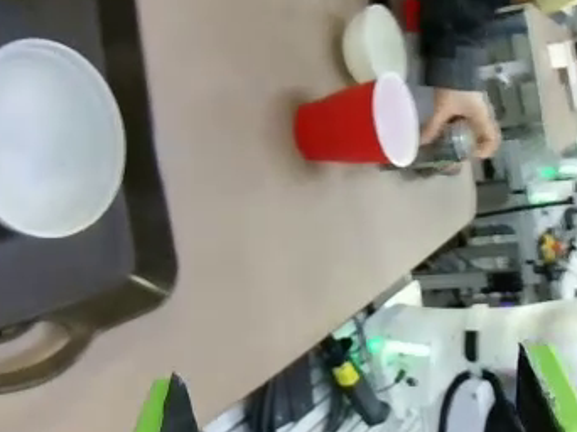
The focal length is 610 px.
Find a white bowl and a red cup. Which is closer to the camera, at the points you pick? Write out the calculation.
White bowl: at (39, 142), depth ≈ 36.8 cm
Red cup: at (365, 122), depth ≈ 62.1 cm
Depths: 36.8 < 62.1
Closer to the camera: white bowl
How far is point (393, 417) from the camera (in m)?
1.057
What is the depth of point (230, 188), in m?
0.585
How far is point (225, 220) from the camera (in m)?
0.573
